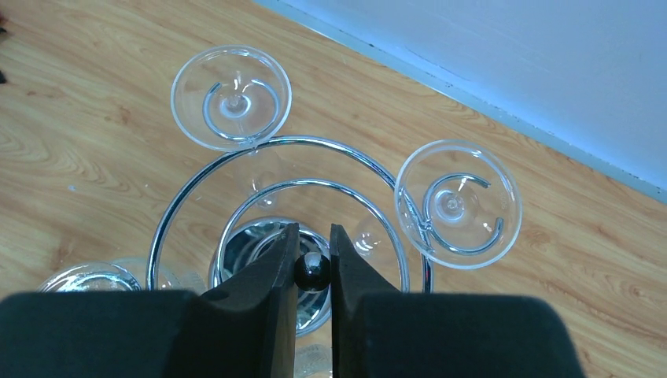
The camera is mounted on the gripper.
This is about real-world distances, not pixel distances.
spatial distance the spot at column 59, row 250 to the spot at column 624, row 322: 28.4 inches.
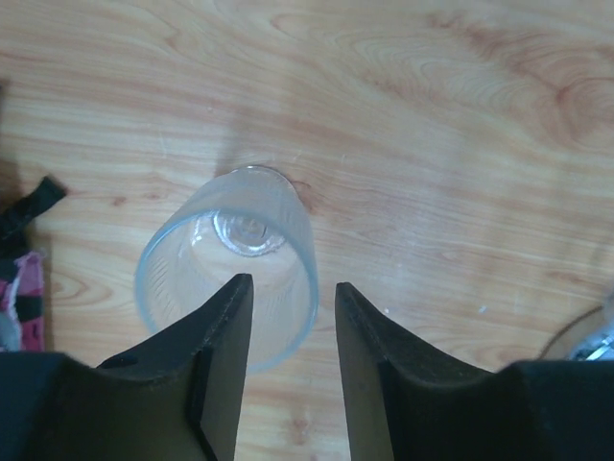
spatial distance the spot at column 314, row 420 to the spot at column 8, row 247: 9.3 inches.
